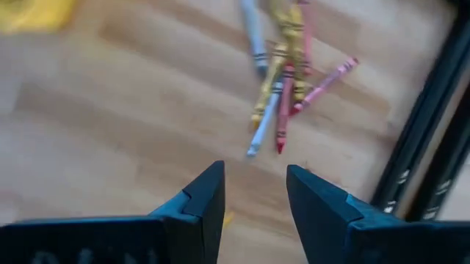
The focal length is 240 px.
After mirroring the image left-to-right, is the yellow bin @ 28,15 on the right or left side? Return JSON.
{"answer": "right"}
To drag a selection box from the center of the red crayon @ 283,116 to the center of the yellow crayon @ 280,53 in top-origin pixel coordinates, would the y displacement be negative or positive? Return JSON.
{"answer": "negative"}
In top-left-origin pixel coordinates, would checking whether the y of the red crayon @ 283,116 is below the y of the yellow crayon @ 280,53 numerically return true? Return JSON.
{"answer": "no"}
